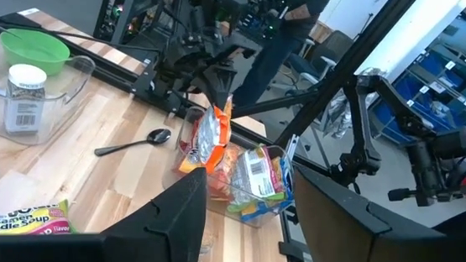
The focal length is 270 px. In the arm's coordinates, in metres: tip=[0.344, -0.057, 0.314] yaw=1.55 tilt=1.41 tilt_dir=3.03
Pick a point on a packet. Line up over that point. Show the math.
Packet: pixel (209, 142)
Spot straight below the gripper: below the image
Offset right in the image ≈ 0.048 m
Offset up in the image ≈ 0.314 m
Image right, in the arm's axes = (cos(yaw), sin(yaw)) = (cos(1.55), sin(1.55)) = (0.021, 1.000)
Image up, in the arm's axes = (-sin(yaw), cos(yaw)) = (-1.000, 0.021)
Move = offset right × image right + offset up × image up = 0.048 × (0.021, 1.000) + 0.314 × (-1.000, 0.021) = (-0.313, 0.055) m
New position = tip + move = (0.344, -0.057) + (-0.313, 0.055) = (0.031, -0.002) m
Distance to move = √((-0.313)² + 0.055²) = 0.318 m
Lined up before moving (within 0.02 m)? 0.318 ≥ 0.02, so no
